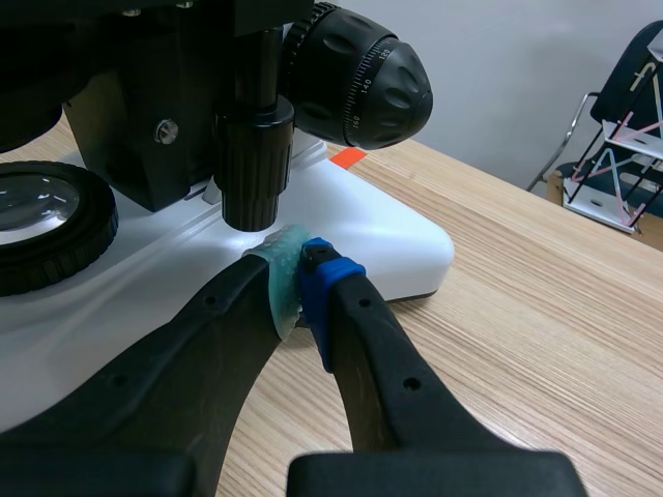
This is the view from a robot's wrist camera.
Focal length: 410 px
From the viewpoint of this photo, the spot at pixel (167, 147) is 16 cm away.
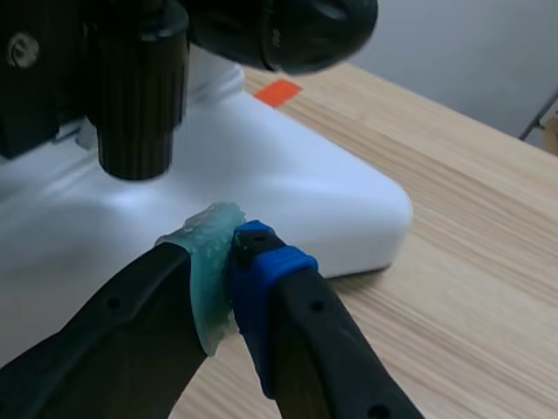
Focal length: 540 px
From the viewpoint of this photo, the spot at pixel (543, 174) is 36 cm away.
